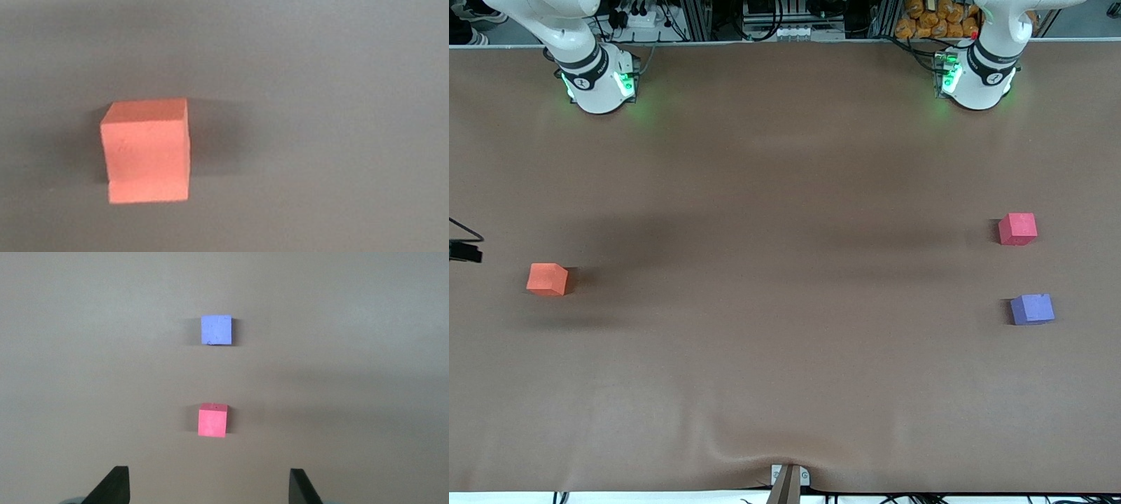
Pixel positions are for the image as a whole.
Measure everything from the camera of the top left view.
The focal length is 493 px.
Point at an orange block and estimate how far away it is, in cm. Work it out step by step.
Position in the image: (144, 149)
Endpoints: (143, 101), (147, 202)
Span in the image = sqrt((147 - 143)^2 + (202 - 101)^2) = 101 px
True span ≈ 7.9 cm
Distance = focal length * true span / span in the image = 493 * 7.9 / 101 = 38.6 cm
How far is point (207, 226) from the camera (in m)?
0.44
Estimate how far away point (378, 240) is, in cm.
43.8
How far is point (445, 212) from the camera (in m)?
0.43
